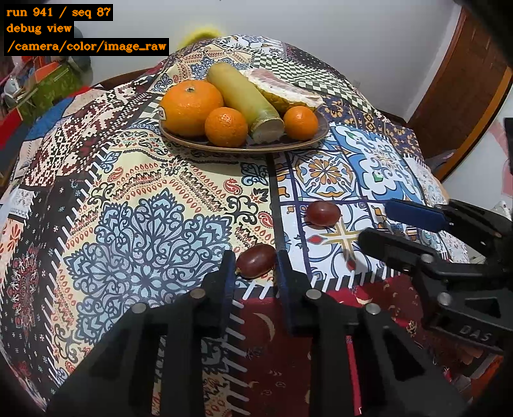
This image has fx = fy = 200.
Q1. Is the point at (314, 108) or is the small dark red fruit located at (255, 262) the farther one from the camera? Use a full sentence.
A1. Measured from the camera, the farther of the point at (314, 108) and the small dark red fruit located at (255, 262) is the point at (314, 108).

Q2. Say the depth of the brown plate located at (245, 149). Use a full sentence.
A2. In this image, the depth of the brown plate located at (245, 149) is roughly 5.7 inches.

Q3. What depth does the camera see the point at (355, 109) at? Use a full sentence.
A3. From where the picture was taken, the point at (355, 109) is about 10.9 inches away.

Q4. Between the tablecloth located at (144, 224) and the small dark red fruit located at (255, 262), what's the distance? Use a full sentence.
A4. Measured in 3D, the distance from the tablecloth located at (144, 224) to the small dark red fruit located at (255, 262) is 3.2 inches.

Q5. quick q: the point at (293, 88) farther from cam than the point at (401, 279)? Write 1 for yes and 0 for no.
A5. 1

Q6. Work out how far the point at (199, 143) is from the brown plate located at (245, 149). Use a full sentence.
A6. From the point at (199, 143) to the brown plate located at (245, 149) it is 1.8 inches.

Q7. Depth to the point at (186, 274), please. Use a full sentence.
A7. From the viewpoint of this photo, the point at (186, 274) is 4.4 inches away.

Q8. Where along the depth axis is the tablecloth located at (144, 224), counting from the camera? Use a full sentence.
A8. From the lens, the tablecloth located at (144, 224) is about 4.8 inches away.

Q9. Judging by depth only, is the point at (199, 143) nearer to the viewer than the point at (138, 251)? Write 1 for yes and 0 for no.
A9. 0

